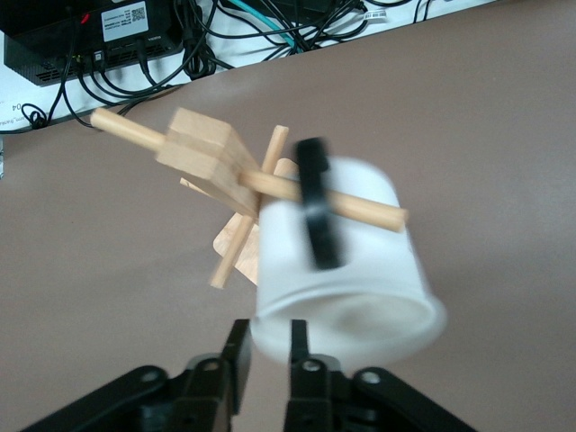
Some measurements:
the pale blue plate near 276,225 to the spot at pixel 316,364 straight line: no pale blue plate in this image
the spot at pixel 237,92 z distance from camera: 51 centimetres
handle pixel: 317,202
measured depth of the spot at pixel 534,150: 45 centimetres
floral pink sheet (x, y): not in the image
